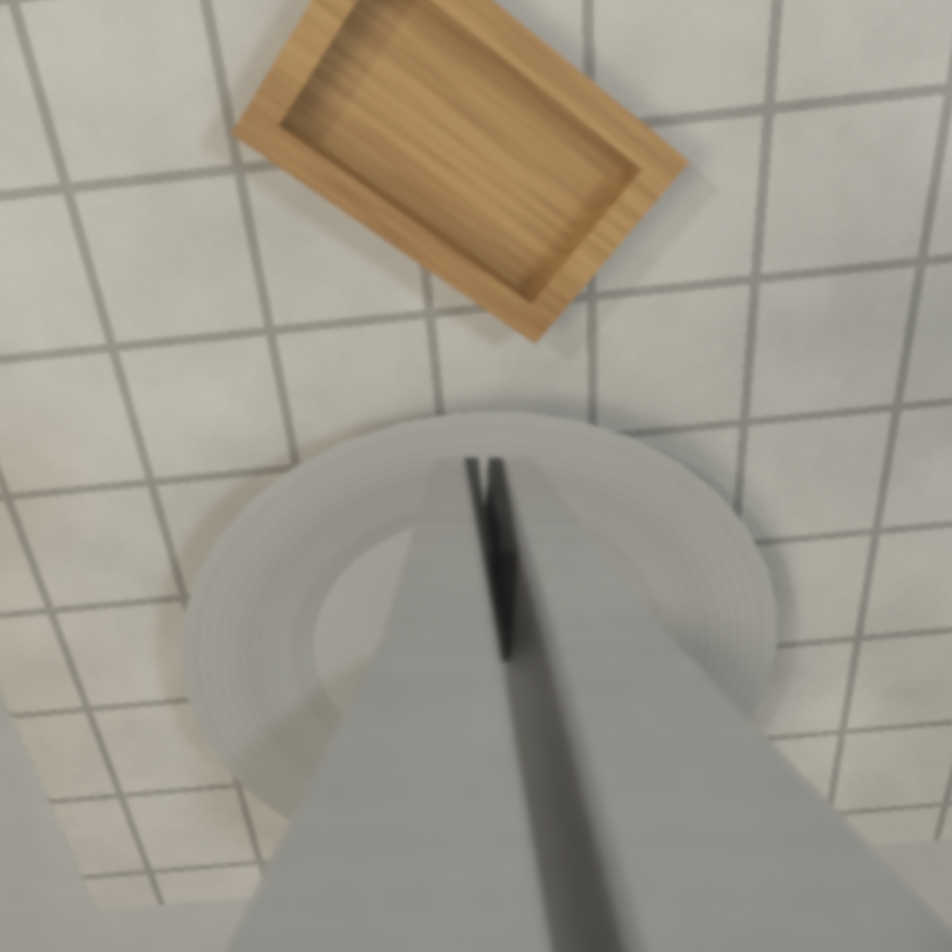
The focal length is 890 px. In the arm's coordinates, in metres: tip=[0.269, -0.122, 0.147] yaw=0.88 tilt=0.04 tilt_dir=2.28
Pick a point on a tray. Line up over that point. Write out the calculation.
Tray: pixel (455, 130)
Going straight down, the gripper lands at: (438, 243)
Gap right in the picture ≈ 0.004 m
Gap up in the picture ≈ 0.024 m
Picture right, in the arm's axes = (cos(yaw), sin(yaw)) = (cos(0.88), sin(0.88)) = (0.637, 0.771)
Picture up, in the arm's axes = (-sin(yaw), cos(yaw)) = (-0.771, 0.637)
Move = gap right * picture right + gap up * picture up = 0.004 * (0.637, 0.771) + 0.024 * (-0.771, 0.637) = (-0.016, 0.018) m
New position = tip + move = (0.269, -0.122) + (-0.016, 0.018) = (0.253, -0.104) m
Length of the move = sqrt((-0.016)^2 + 0.018^2) = 0.024 m
Lined up before the move (within 0.02 m)? 0.024 >= 0.02, so no
